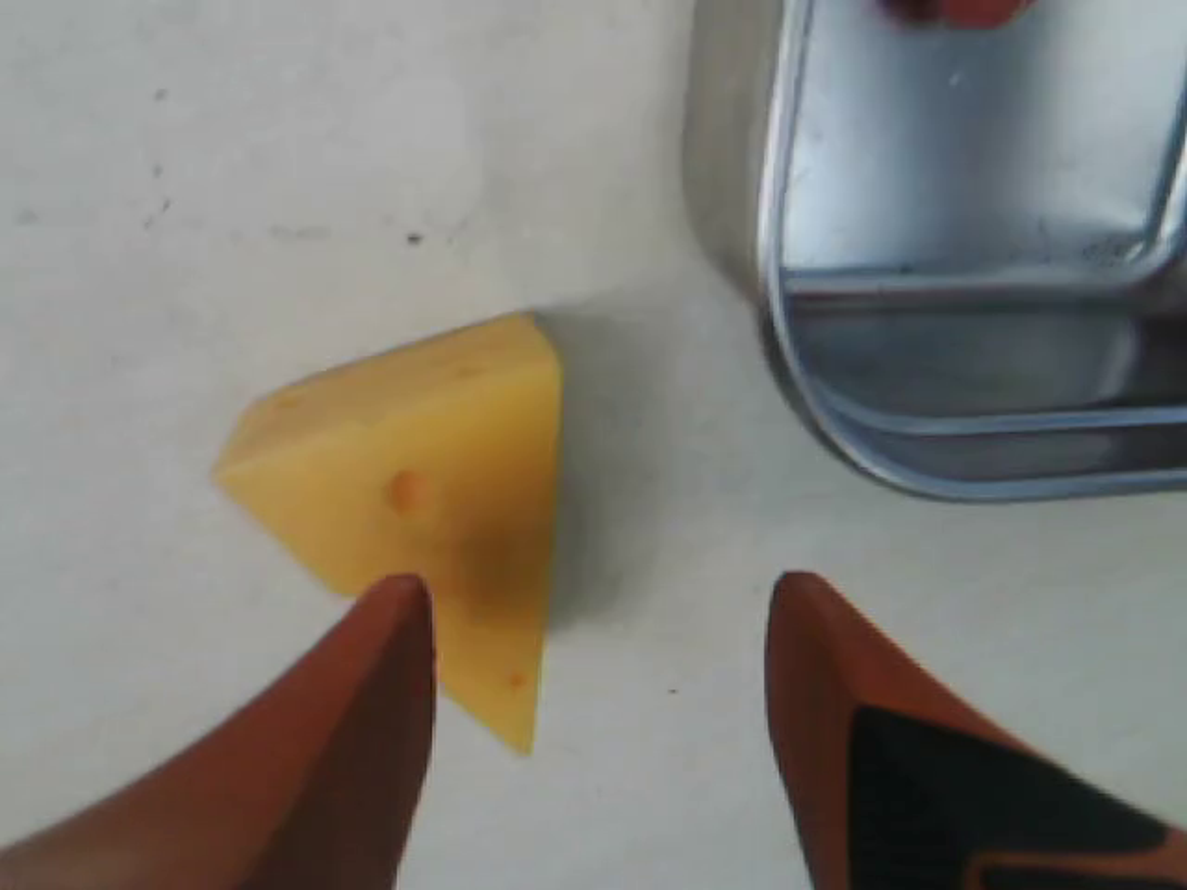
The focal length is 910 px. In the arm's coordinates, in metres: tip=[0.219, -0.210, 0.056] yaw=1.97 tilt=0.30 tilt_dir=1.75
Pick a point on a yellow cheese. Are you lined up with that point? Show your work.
Yellow cheese: pixel (418, 490)
Where the gripper would land: (555, 545)
Gap right in the picture ≈ -0.021 m
Gap up in the picture ≈ 0.013 m
Picture right, in the arm's axes = (cos(yaw), sin(yaw)) = (cos(1.97), sin(1.97)) = (-0.389, 0.921)
Picture up, in the arm's axes = (-sin(yaw), cos(yaw)) = (-0.921, -0.389)
Move = gap right × picture right + gap up × picture up = -0.021 × (-0.389, 0.921) + 0.013 × (-0.921, -0.389) = (-0.004, -0.024) m
New position = tip + move = (0.219, -0.210) + (-0.004, -0.024) = (0.215, -0.234) m
Length of the move = √((-0.004)² + (-0.024)²) = 0.024 m
Lined up (within 0.02 m)? 0.024 ≥ 0.02, so no
